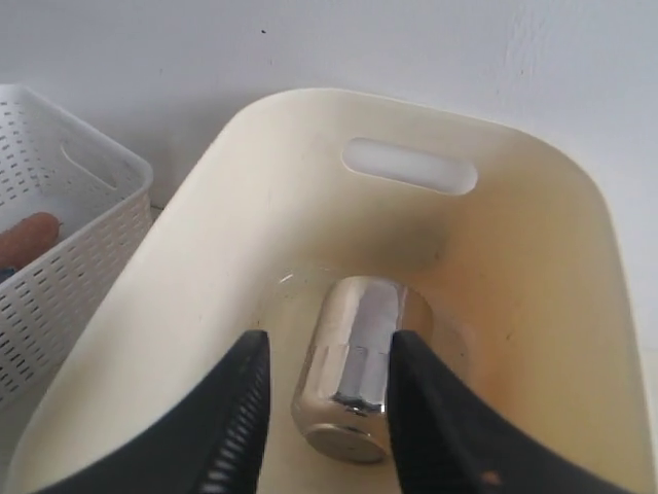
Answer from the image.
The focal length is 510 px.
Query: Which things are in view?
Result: Cream bin, shiny metal cup, white perforated basket, reddish-brown object, dark gripper fingers
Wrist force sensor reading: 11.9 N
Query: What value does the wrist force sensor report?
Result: 11.9 N
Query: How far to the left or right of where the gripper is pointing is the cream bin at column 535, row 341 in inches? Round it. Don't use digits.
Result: Right by four inches.
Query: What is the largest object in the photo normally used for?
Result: It is normally used for holding, storing or carrying items.
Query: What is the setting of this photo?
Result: The scene is set beside a plain white wall.
